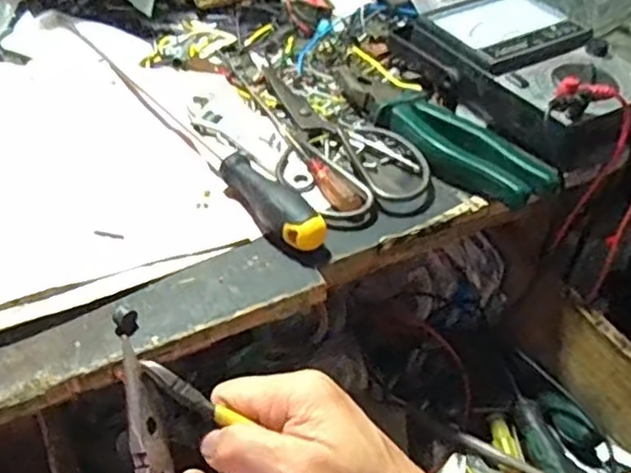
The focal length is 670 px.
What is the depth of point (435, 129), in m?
0.500
